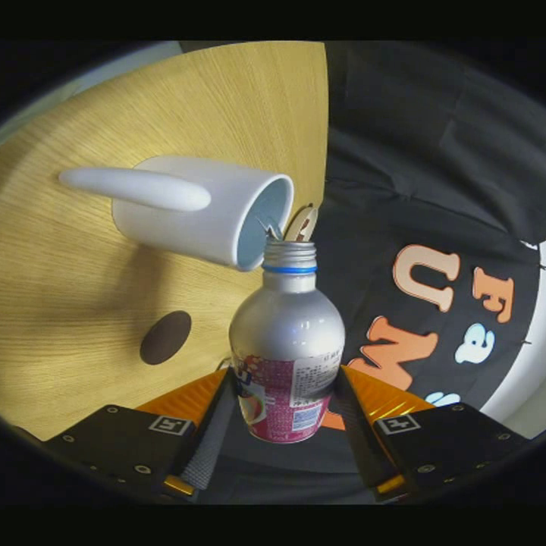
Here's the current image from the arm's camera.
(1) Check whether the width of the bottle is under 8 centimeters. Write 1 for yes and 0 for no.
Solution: 1
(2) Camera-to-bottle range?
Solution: 10.5 centimeters
